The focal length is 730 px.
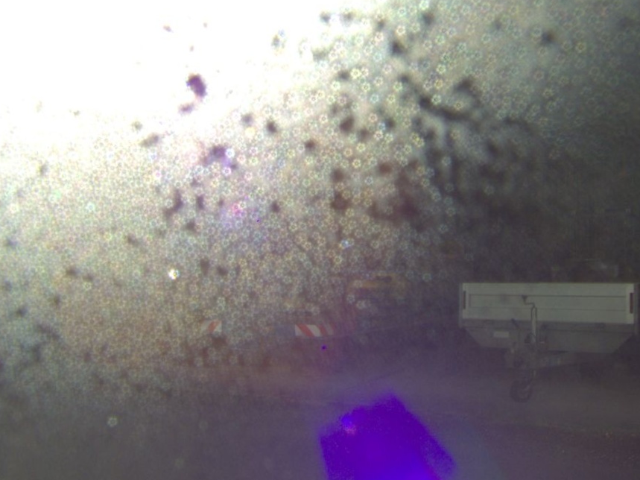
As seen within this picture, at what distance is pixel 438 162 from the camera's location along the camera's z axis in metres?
21.3

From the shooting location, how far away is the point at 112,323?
10887 millimetres

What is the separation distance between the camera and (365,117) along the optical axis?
17.1 metres

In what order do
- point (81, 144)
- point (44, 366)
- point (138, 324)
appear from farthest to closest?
point (81, 144), point (138, 324), point (44, 366)

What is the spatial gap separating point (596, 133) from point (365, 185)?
7.80m

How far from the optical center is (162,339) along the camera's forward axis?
1023cm

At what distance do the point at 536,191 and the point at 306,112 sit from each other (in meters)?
7.61

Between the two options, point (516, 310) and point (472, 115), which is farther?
point (472, 115)

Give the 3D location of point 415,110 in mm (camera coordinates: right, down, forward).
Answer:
(2118, -2762, 16559)

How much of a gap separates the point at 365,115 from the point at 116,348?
8.69 meters

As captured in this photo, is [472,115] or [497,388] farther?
[472,115]

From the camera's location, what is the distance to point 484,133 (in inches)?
715

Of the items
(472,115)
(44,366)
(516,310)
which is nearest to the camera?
(516,310)

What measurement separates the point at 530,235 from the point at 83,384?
15.0 meters

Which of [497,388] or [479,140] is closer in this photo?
[497,388]

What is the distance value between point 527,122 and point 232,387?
11.4 m

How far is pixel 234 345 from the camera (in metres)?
8.77

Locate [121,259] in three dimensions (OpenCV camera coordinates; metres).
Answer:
(-3.01, 0.28, 10.96)

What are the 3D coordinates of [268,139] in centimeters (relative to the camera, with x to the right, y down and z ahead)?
(-138, -257, 1944)

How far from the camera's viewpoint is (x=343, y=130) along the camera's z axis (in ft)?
60.2

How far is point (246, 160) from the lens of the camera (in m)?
22.0

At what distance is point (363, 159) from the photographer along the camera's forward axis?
21.3 meters

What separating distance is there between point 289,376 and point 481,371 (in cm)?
254
